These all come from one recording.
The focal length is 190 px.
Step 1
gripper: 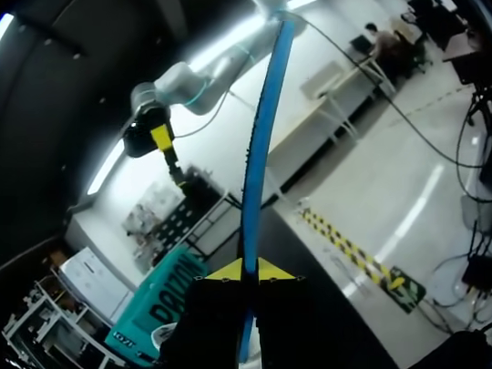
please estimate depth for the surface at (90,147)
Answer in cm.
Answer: 257 cm
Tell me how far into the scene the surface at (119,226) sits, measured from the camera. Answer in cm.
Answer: 309 cm
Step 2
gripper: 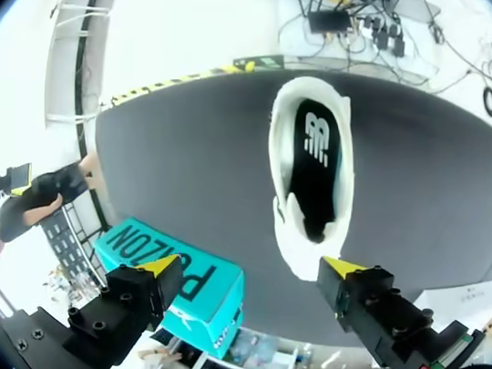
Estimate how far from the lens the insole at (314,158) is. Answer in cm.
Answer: 21 cm
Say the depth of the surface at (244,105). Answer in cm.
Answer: 26 cm
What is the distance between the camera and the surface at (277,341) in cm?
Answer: 190 cm
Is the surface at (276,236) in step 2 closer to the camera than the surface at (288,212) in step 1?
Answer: yes
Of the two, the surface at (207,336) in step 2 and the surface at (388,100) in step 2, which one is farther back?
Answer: the surface at (207,336) in step 2
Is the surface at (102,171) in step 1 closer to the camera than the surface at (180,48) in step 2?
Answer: no
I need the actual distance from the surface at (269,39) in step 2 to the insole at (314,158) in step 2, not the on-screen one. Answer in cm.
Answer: 96 cm
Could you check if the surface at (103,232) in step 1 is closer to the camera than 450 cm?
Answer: yes
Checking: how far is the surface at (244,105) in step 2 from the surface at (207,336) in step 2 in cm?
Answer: 61 cm
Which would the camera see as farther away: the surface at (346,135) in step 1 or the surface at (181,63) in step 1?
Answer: the surface at (346,135) in step 1
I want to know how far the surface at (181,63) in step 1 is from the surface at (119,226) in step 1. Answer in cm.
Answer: 369 cm
